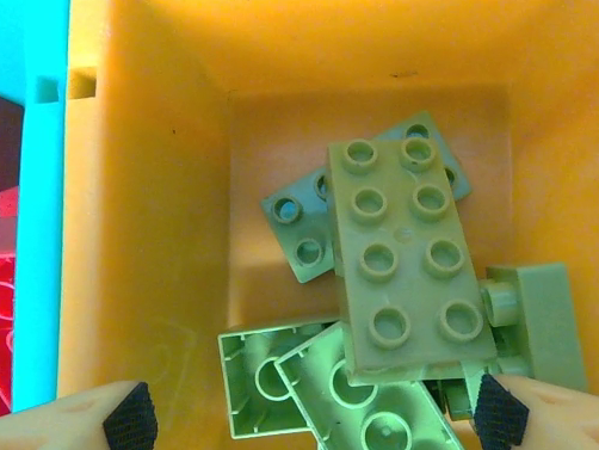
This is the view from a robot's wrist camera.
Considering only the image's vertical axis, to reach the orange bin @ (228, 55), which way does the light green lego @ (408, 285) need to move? Up.
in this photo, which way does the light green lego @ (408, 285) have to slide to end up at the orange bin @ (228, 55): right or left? Left.
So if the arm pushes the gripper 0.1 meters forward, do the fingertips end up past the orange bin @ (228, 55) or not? Yes.
